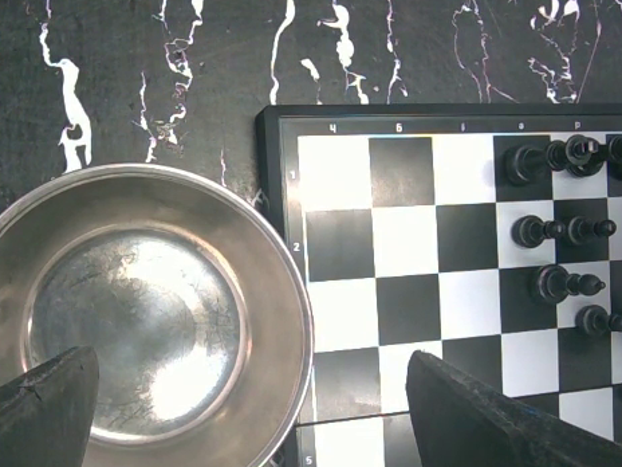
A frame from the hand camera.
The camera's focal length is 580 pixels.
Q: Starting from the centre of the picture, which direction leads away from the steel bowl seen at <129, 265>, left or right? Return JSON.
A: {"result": "right"}
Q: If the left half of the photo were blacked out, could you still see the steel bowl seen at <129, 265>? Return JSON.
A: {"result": "no"}
